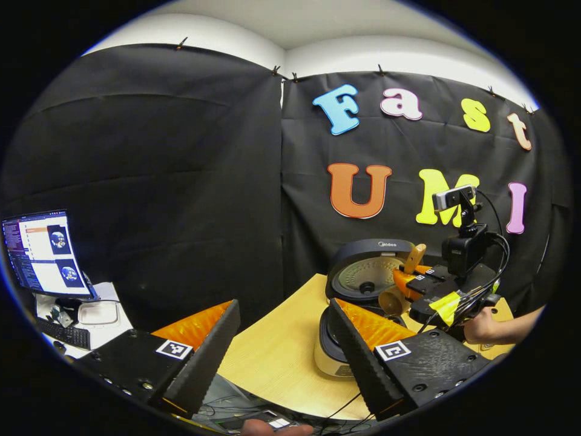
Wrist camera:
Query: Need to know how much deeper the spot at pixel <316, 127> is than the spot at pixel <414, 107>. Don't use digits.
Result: Thirty centimetres
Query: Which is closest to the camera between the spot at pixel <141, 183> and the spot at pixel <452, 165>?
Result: The spot at pixel <141, 183>
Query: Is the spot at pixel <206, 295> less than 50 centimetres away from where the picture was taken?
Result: No
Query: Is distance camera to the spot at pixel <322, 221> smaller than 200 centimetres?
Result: Yes
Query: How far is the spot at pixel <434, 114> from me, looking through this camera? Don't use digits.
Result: Sixty-two centimetres
